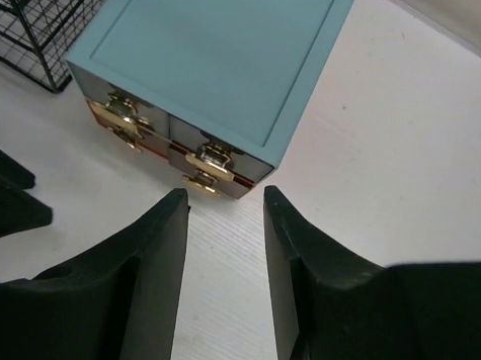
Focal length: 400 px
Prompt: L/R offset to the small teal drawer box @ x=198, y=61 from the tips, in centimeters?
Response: 2.3 centimeters to the left.

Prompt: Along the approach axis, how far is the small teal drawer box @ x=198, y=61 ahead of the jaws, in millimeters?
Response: 148 millimeters.

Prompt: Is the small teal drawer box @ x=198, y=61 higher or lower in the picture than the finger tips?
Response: Higher.

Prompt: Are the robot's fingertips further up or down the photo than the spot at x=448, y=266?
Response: Up.

